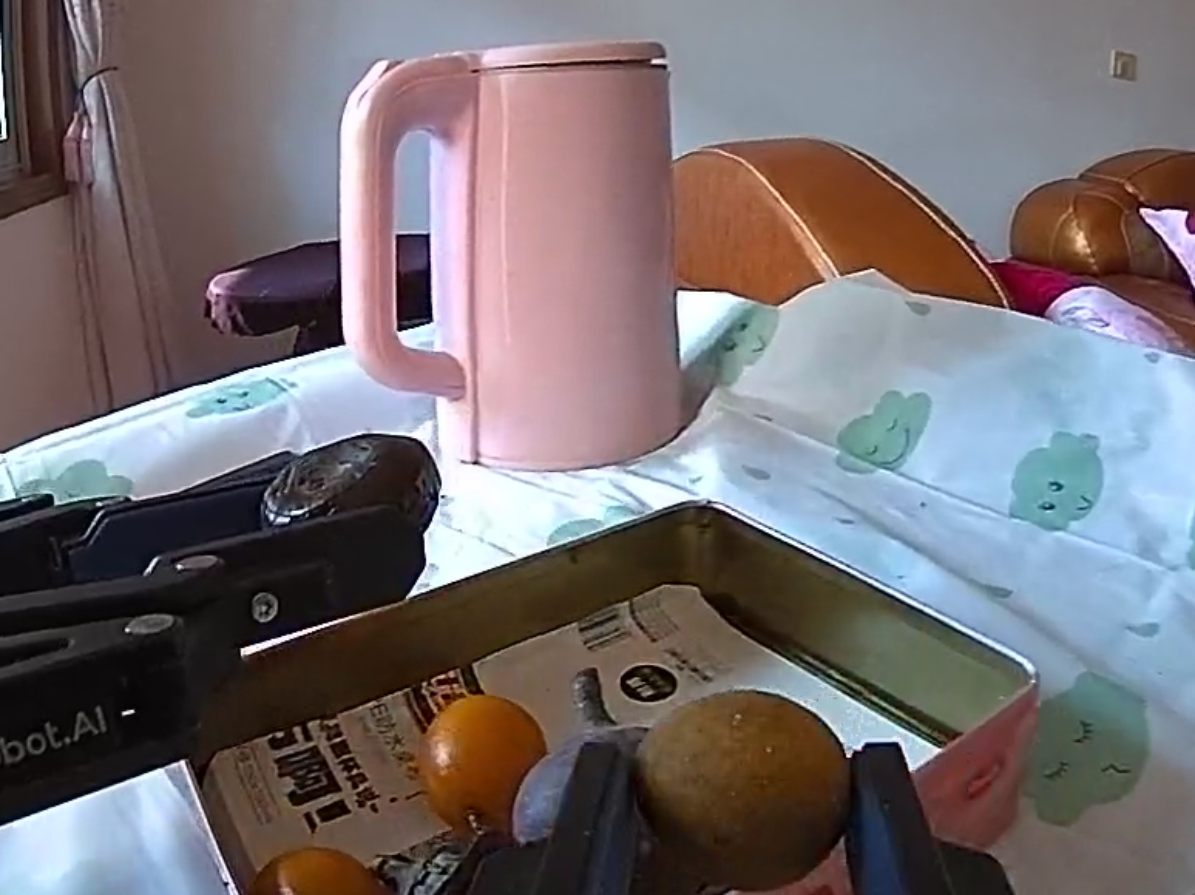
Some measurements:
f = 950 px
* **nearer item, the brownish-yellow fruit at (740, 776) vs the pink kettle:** the brownish-yellow fruit
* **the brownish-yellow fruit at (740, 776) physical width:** 2.6 centimeters
